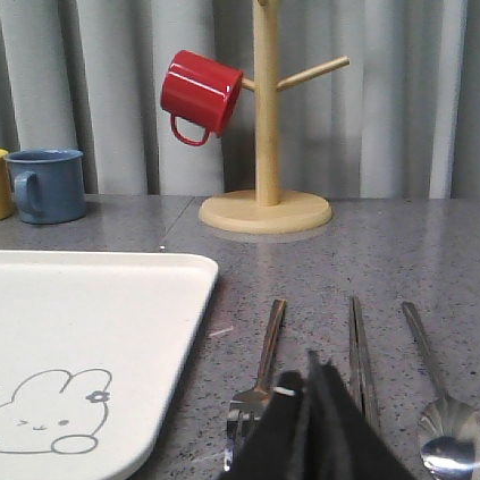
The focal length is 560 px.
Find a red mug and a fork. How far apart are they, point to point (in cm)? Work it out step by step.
Red mug: at (199, 94), depth ~ 54.2 cm
Fork: at (251, 401), depth ~ 27.9 cm
Difference in the image plane ~ 24.1 cm
Depth difference = 54.2 - 27.9 = 26.3 cm
Total distance = sqrt(difference in the image plane**2 + depth difference**2) = sqrt(24.1**2 + 26.3**2) = 35.7 cm
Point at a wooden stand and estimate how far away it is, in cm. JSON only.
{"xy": [267, 146], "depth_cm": 61.4}
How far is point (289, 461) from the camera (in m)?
0.08
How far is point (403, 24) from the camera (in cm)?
65.1
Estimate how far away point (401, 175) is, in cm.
71.8
